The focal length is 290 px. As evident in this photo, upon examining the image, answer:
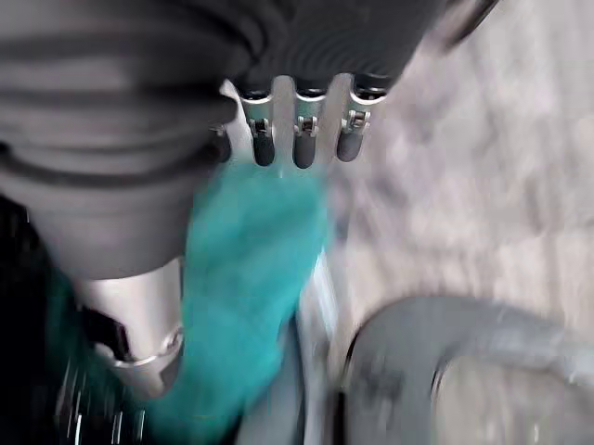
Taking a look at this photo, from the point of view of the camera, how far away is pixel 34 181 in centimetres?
4.7

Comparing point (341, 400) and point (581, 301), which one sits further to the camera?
point (581, 301)

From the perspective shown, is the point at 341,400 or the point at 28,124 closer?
the point at 28,124

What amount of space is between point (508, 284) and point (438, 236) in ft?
0.608

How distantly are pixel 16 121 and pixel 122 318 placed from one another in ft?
0.142

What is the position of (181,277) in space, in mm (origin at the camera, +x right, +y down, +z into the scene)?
(-26, 11, 75)

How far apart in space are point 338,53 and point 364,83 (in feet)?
0.097

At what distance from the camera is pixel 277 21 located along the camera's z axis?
0.061 metres

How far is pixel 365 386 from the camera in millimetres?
259

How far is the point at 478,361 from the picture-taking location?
293 mm

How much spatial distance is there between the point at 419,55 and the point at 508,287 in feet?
1.527

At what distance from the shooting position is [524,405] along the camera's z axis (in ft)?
0.860

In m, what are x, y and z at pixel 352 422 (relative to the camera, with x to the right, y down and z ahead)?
(0.056, 0.149, 0.233)

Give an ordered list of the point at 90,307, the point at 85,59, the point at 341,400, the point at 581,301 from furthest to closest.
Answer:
the point at 581,301 → the point at 341,400 → the point at 90,307 → the point at 85,59

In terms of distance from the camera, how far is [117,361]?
7.5cm

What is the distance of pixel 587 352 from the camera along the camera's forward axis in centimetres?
30.8

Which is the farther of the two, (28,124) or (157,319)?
(157,319)

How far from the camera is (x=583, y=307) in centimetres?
58.4

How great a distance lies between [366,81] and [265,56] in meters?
0.046

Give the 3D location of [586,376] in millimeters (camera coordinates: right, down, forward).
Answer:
(305, 143, 286)

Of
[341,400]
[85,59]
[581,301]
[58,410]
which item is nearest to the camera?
[85,59]

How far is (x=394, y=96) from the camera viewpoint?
1.419 feet

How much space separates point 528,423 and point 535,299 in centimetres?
44.4
